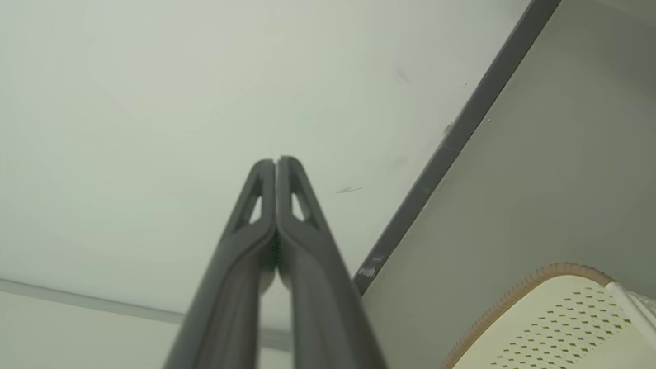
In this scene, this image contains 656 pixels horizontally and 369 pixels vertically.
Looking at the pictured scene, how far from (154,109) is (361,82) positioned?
398 millimetres

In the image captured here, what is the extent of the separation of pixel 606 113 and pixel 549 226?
0.179 m

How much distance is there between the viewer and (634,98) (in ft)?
2.030

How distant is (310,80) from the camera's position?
0.775 meters

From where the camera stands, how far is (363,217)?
96.9cm

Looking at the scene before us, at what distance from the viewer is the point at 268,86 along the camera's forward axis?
76.4 cm

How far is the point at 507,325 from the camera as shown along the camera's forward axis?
537mm

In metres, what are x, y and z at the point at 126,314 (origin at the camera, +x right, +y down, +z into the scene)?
(-0.542, 0.353, 1.027)

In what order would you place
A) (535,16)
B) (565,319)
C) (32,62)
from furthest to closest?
(535,16), (32,62), (565,319)

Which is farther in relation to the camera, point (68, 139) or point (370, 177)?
point (370, 177)

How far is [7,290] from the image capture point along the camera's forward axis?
0.910 meters

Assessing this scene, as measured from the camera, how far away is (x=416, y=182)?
94.5cm

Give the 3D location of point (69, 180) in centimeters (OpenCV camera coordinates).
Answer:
(-54.9, -1.0, 79.4)

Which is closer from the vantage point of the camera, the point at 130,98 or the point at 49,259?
the point at 130,98

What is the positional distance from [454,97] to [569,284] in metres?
0.476

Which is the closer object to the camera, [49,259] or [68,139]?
[68,139]

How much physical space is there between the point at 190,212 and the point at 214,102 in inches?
10.86

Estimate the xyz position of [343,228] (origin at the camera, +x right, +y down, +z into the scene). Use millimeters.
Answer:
(35, 103, 977)

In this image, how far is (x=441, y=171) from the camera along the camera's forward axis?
0.926 meters

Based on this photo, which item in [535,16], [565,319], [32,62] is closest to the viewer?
[565,319]

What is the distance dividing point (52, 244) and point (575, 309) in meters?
1.001

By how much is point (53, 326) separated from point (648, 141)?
1.205 m

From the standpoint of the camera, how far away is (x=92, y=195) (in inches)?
32.46
